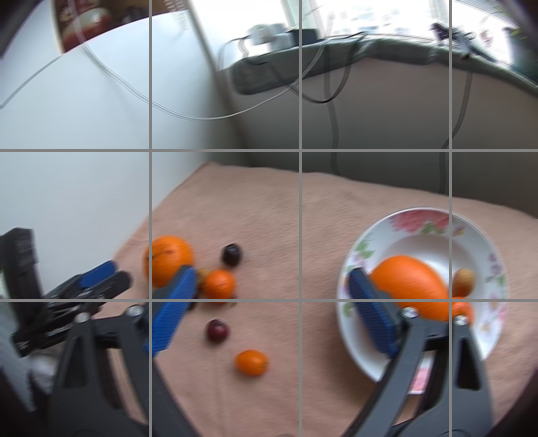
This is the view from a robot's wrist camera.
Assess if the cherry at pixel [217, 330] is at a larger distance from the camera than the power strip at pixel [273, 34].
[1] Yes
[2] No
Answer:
2
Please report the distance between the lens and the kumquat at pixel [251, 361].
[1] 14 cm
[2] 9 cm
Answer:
1
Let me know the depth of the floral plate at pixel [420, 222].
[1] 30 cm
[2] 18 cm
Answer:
2
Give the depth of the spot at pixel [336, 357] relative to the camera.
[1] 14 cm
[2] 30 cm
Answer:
1
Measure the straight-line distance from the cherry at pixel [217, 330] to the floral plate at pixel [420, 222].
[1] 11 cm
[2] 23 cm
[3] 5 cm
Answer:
2
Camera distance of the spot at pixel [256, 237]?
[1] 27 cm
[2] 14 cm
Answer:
1
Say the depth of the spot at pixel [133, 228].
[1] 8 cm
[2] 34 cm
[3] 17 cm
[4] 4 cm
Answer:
2
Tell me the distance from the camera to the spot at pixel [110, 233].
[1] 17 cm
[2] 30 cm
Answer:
2
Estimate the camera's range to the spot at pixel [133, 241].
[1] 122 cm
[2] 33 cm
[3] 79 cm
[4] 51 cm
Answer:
2
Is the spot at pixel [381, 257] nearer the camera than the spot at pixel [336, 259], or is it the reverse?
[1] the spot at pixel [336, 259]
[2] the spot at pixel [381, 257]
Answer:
2
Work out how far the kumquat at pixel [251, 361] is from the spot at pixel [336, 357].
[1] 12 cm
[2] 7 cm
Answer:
2
